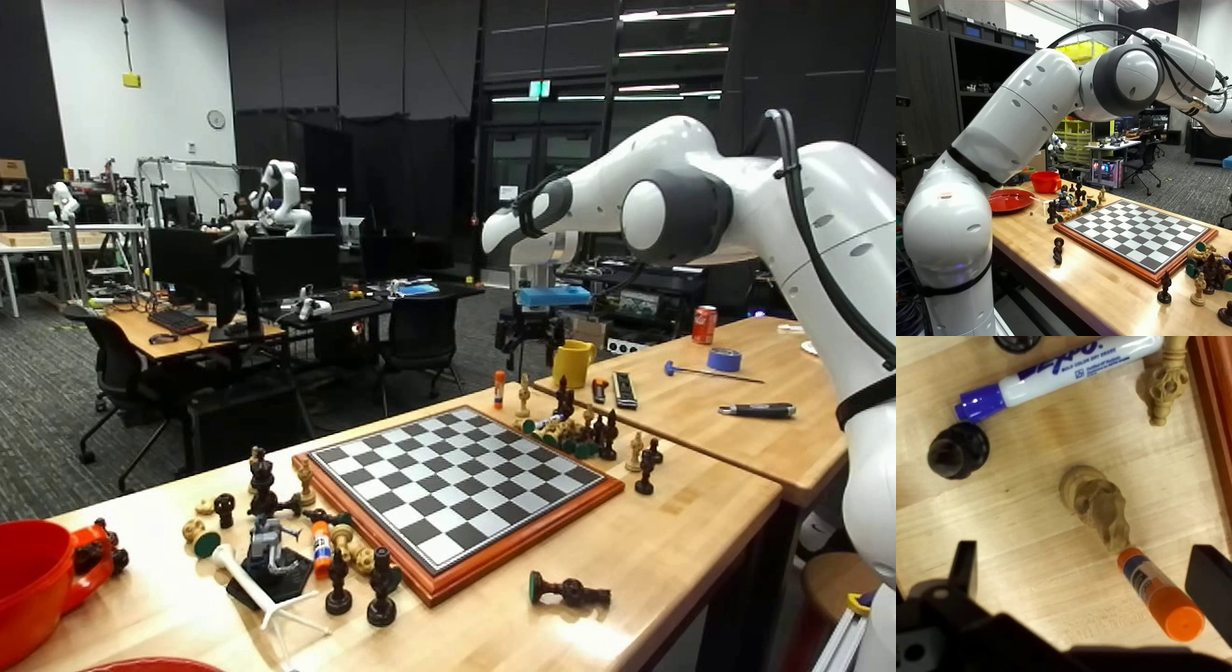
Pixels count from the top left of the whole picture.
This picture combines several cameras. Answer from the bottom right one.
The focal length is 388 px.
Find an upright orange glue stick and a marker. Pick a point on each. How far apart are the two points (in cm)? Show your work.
Upright orange glue stick: at (1161, 594), depth ~ 18.7 cm
Marker: at (1066, 372), depth ~ 21.5 cm
Difference in the image plane ~ 12.5 cm
Depth difference = 21.5 - 18.7 = 2.8 cm
Distance = sqrt(difference in the image plane**2 + depth difference**2) = sqrt(12.5**2 + 2.8**2) = 12.8 cm
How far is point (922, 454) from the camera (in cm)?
24.7
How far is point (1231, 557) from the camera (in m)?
0.26
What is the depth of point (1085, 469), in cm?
23.8
